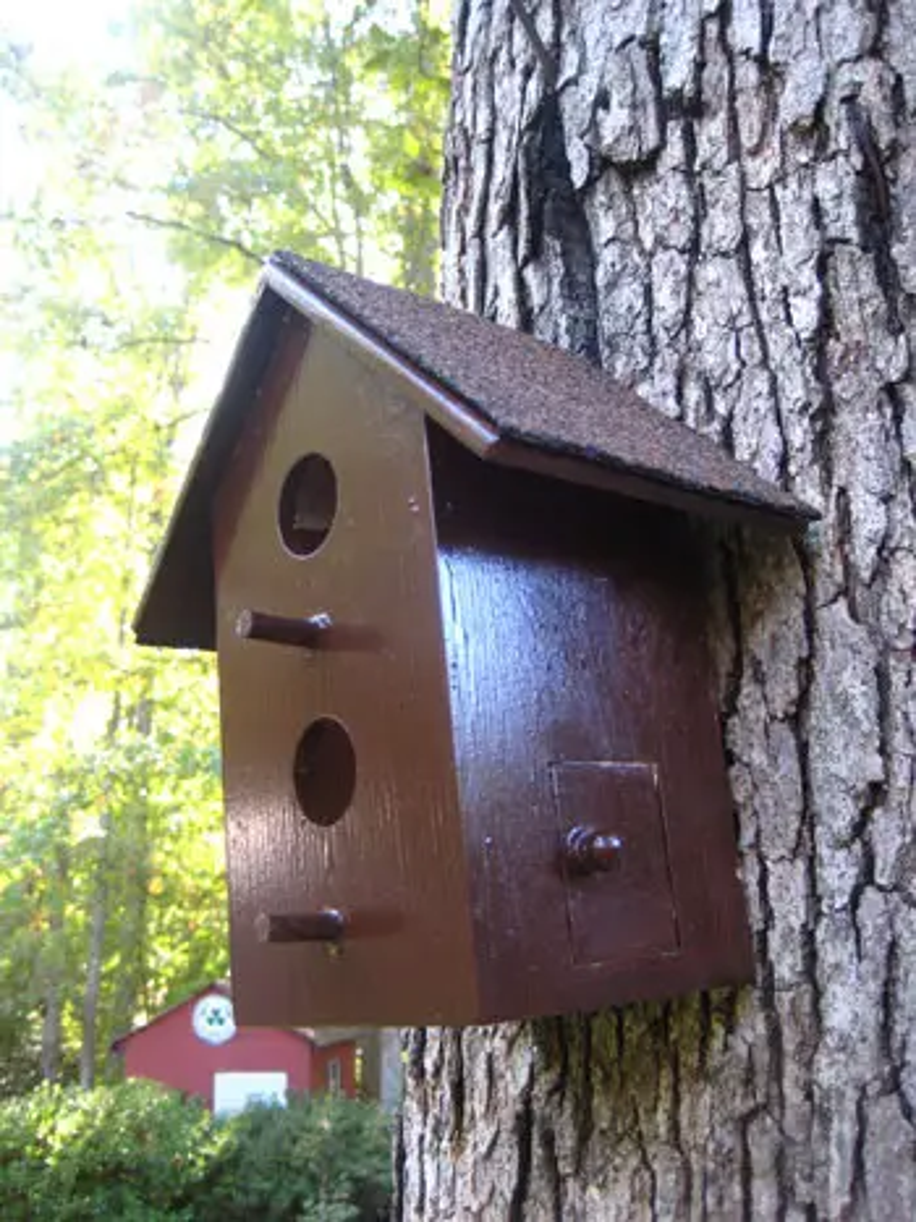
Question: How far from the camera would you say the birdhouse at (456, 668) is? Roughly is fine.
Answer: 0.63 m.

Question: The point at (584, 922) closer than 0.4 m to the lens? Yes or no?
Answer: No.

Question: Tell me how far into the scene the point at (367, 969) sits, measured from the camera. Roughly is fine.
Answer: 0.65 m.

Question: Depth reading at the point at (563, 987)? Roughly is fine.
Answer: 0.61 m.

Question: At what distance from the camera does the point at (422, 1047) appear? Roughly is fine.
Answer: 0.82 m.

